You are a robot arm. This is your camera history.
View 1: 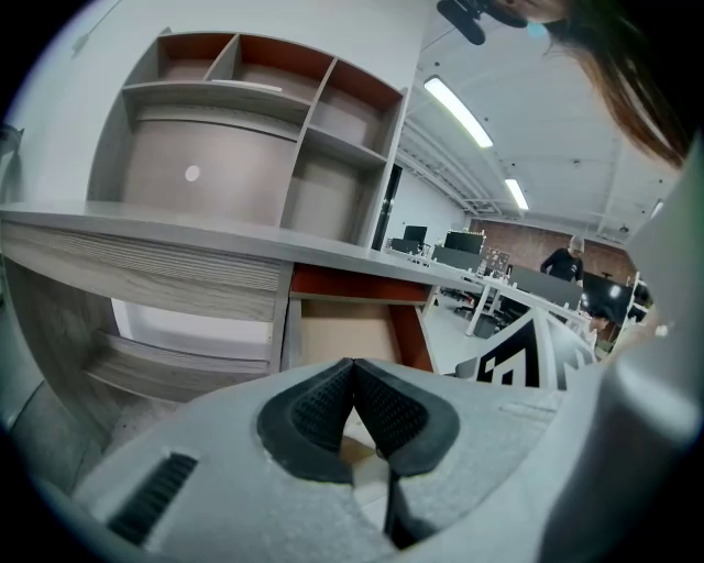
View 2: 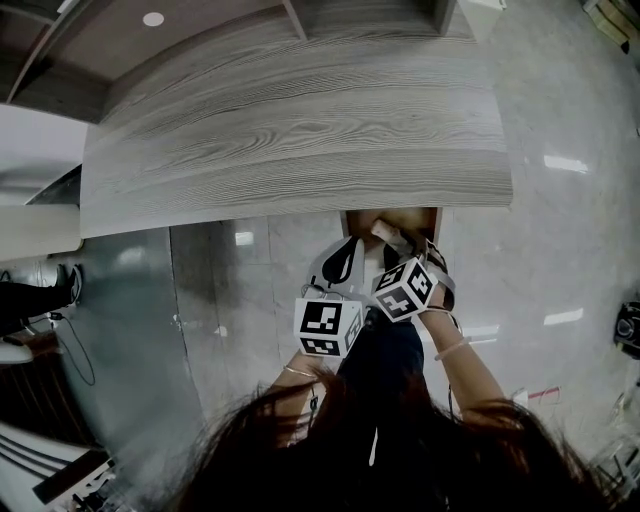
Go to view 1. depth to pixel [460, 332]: 1.94 m
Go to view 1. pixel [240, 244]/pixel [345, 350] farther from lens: pixel [345, 350]
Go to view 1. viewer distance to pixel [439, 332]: 1.82 m
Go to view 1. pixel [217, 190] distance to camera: 0.37 m
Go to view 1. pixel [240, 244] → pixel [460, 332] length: 2.50 m
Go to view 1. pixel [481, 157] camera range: 2.15 m
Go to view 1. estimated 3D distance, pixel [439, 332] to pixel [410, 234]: 2.07 m
